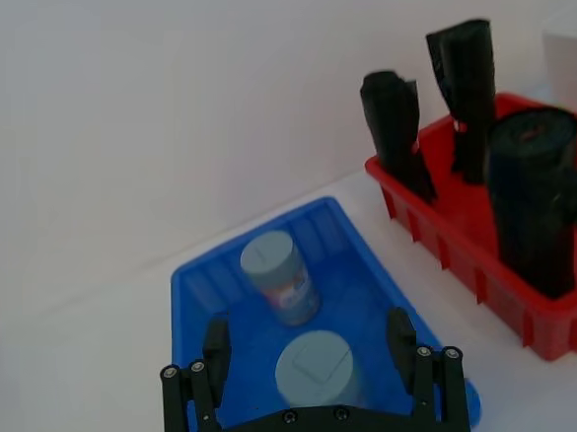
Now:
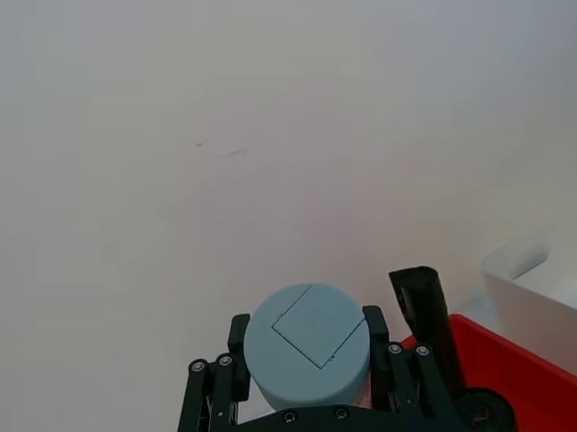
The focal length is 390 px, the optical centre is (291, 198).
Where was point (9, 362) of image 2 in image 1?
[11, 139]
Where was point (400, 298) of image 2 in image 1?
[438, 65]
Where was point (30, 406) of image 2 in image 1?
[45, 185]
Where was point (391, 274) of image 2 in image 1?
[428, 37]
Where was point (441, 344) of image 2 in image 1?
[480, 115]
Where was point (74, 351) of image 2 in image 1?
[75, 130]
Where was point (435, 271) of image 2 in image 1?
[487, 21]
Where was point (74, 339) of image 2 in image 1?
[73, 117]
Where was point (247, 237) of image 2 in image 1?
out of view
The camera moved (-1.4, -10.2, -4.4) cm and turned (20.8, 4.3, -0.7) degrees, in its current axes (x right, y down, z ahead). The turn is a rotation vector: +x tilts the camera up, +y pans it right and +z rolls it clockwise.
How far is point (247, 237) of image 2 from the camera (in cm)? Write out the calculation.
Match in image 1: out of view, so can't triangulate
Estimated depth ≈ 47.9 cm
